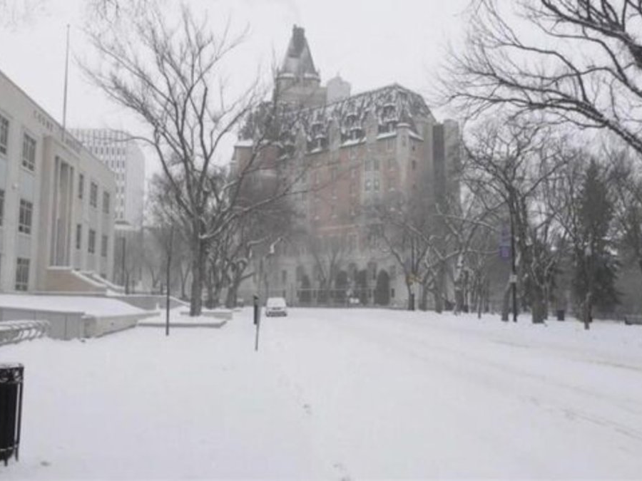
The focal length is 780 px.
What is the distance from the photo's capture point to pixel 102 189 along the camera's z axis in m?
61.6

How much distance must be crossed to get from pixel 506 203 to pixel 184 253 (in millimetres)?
41127

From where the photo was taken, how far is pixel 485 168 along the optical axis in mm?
39418

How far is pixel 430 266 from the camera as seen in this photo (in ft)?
220

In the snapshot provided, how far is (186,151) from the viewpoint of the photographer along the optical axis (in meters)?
36.8

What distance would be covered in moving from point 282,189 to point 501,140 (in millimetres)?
17099

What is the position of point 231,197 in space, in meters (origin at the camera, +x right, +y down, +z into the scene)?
(-5.74, -2.79, 49.98)

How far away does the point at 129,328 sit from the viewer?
31.0 metres

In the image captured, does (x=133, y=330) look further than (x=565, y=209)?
No

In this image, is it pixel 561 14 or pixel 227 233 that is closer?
pixel 561 14

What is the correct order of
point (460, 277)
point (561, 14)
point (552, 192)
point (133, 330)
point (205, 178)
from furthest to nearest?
point (460, 277), point (552, 192), point (205, 178), point (133, 330), point (561, 14)

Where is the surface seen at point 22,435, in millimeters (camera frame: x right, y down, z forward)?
(-3205, 2099, 8417)

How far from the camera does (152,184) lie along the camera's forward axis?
62532 mm

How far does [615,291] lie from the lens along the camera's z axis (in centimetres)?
6156

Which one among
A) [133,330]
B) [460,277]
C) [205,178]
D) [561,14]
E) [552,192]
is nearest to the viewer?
[561,14]

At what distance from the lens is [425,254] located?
227 feet

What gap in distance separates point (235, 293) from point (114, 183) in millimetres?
14668

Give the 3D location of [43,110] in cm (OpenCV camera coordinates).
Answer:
(-1613, -754, 4549)

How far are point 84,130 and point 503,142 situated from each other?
5108cm

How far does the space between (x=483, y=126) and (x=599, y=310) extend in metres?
29.9

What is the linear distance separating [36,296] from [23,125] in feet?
31.5

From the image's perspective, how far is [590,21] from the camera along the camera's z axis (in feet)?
72.8

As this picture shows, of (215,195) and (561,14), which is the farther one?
(215,195)
